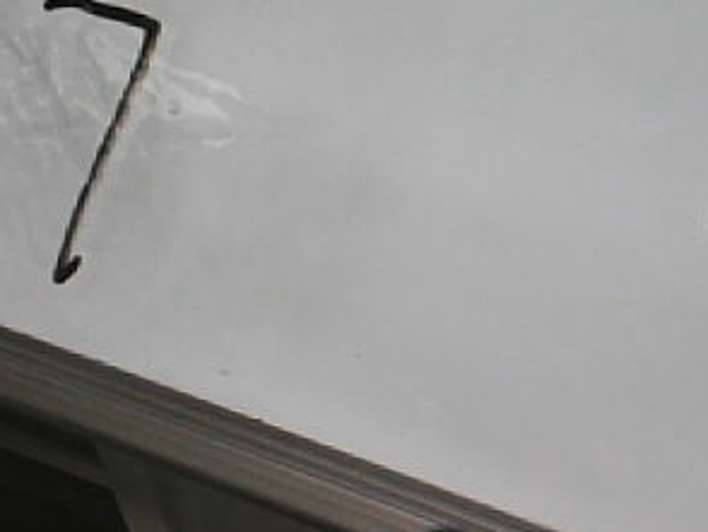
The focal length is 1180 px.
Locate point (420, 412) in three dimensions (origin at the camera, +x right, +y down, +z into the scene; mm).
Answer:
(16, 35, 278)

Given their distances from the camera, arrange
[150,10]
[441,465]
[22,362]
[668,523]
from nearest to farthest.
[668,523] < [441,465] < [150,10] < [22,362]

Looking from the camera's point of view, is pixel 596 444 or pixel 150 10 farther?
pixel 150 10

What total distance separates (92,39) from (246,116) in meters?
0.048

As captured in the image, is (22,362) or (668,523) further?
(22,362)

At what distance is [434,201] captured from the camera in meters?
0.272

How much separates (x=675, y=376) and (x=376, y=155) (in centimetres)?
8.5

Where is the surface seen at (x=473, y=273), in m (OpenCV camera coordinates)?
(0.027, 0.002, 0.270)

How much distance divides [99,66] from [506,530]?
0.505 feet

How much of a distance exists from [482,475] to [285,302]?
0.064 metres

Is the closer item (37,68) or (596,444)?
(596,444)

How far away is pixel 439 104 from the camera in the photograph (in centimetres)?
27.0

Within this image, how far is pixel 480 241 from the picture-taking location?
269 mm

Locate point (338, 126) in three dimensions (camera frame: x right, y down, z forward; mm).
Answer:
(-4, -33, 281)

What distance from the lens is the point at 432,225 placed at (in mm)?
273

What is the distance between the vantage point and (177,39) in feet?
0.970

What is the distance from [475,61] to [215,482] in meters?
0.123

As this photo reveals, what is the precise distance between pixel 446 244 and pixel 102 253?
0.094 m

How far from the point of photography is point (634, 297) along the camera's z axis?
25.6cm

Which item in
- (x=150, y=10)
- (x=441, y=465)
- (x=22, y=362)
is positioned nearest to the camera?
(x=441, y=465)

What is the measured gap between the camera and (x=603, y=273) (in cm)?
25.8

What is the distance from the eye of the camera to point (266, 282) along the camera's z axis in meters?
0.291

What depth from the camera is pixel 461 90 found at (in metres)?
0.268
